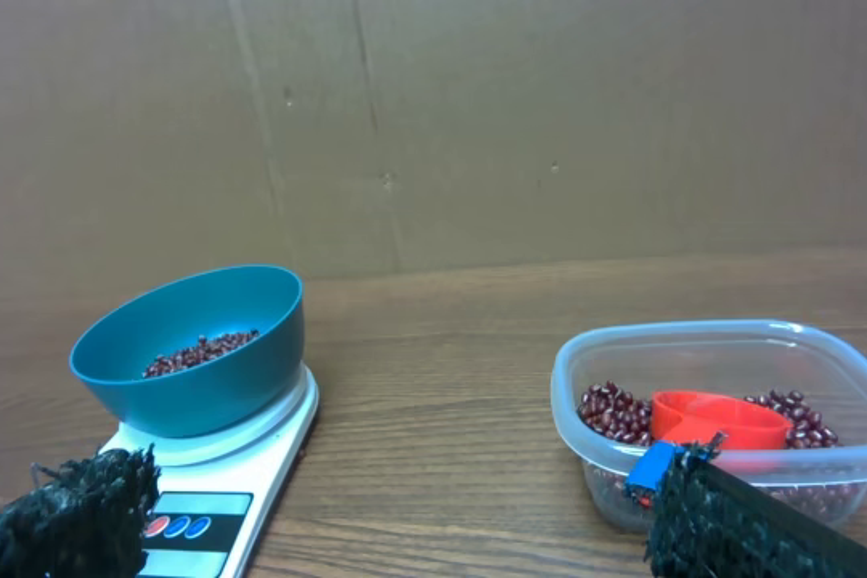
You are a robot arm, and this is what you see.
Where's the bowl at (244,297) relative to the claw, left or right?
left
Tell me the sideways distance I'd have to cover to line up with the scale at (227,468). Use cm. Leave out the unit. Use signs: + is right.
-12.3
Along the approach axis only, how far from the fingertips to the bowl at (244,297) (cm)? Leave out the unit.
33.8
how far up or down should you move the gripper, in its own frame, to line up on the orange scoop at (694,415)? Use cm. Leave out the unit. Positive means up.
-10.3
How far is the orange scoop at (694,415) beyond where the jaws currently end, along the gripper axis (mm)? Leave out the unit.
148
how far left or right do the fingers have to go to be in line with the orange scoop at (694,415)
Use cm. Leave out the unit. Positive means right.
14.8
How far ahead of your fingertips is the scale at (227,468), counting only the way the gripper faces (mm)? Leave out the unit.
192
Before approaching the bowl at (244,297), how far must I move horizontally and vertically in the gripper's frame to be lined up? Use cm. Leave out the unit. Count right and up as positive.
(-14.7, -12.7)
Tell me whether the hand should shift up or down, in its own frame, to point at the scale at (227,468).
down
